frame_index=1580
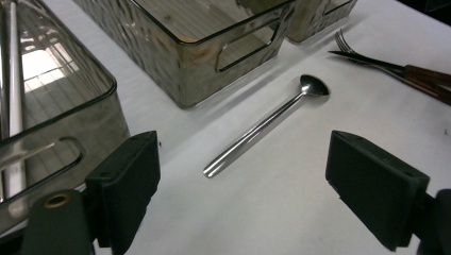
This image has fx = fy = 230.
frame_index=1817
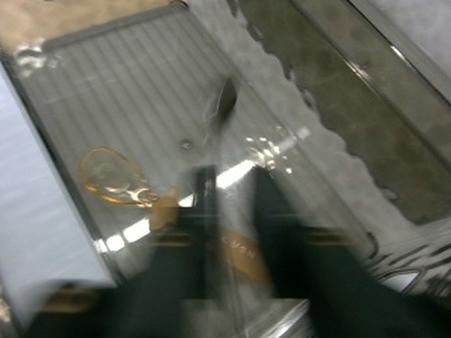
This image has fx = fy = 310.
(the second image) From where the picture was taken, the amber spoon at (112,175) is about 188 millimeters away.
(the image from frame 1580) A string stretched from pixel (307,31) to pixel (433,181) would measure 212 millimeters.
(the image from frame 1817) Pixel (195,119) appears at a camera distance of 219 millimeters.
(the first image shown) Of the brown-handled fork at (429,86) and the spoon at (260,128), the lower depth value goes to the spoon.
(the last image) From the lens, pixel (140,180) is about 190 millimeters away.
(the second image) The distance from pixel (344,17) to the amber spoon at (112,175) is 175 millimeters.
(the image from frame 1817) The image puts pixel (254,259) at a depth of 184 millimeters.
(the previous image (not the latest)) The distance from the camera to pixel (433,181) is 220 millimeters.
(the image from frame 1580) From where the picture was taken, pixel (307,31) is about 294 millimeters away.
